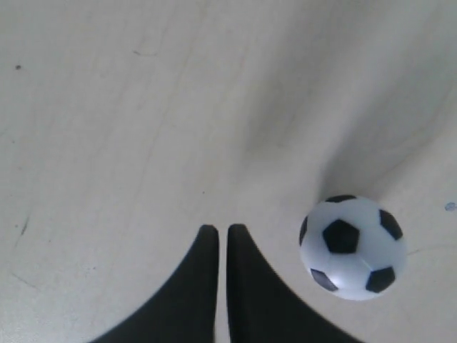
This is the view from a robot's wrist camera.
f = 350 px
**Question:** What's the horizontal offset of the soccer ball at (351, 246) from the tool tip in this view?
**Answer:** 39mm to the right

